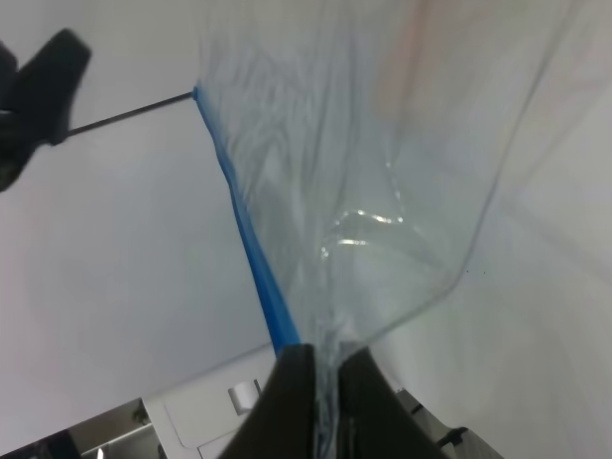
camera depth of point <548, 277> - 30.7 centimeters
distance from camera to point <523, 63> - 26.2 centimeters
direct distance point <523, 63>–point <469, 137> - 6.6 centimeters
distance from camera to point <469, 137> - 32.4 centimeters
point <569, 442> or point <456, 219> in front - Point <569, 442>
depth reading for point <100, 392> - 10.8 centimeters
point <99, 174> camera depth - 67.1 centimeters
